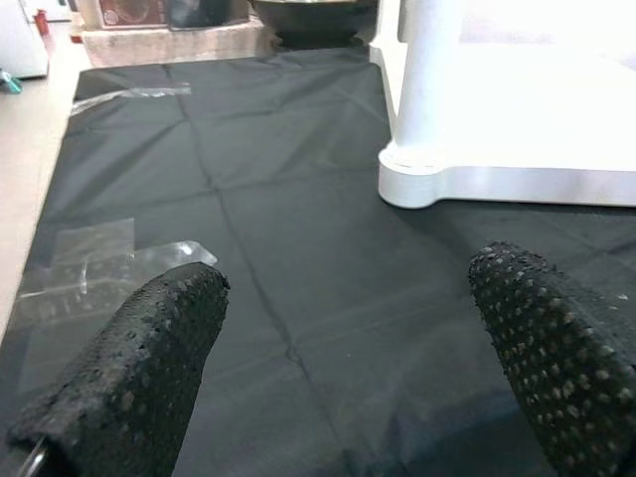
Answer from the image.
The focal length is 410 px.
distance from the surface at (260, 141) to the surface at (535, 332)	38.2 centimeters
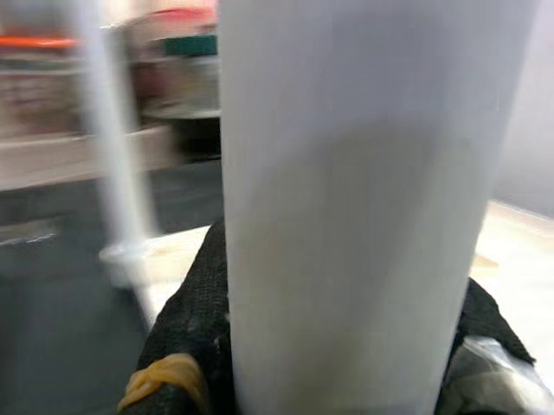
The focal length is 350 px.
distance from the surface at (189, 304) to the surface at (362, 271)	3.1 centimeters
